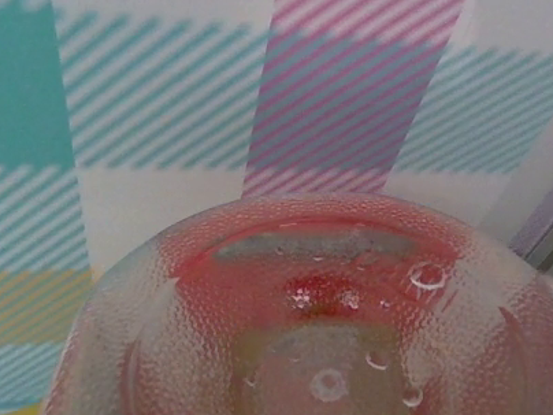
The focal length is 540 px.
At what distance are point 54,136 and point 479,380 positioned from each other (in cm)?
24.6

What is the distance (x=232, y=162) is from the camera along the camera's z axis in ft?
0.964

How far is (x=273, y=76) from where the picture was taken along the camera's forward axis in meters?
0.255

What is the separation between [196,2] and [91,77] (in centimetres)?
5.9

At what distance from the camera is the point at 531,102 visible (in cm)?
29.2

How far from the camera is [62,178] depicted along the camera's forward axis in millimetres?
285

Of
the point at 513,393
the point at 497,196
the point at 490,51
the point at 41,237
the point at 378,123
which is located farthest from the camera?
the point at 497,196

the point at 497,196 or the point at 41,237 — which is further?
the point at 497,196

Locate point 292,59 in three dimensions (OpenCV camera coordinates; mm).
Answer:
(8, -69, 250)

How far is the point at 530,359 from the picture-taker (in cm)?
6.4

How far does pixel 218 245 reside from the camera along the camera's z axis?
3.11 inches

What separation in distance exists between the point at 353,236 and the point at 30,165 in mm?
238

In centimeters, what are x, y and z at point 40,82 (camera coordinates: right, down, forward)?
(-10.2, -5.4, 24.1)

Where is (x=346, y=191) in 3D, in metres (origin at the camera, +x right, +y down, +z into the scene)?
(0.043, -0.010, 0.326)

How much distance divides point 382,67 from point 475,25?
4.8 cm

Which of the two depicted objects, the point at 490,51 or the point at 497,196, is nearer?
the point at 490,51

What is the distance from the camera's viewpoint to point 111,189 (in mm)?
296

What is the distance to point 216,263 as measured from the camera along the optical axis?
0.076m

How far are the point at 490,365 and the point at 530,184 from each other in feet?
1.059

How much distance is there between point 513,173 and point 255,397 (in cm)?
31.8

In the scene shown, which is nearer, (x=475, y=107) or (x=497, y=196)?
(x=475, y=107)

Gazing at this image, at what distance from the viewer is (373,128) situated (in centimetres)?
29.0

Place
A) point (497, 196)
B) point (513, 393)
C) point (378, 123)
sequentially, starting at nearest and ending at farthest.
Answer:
point (513, 393), point (378, 123), point (497, 196)
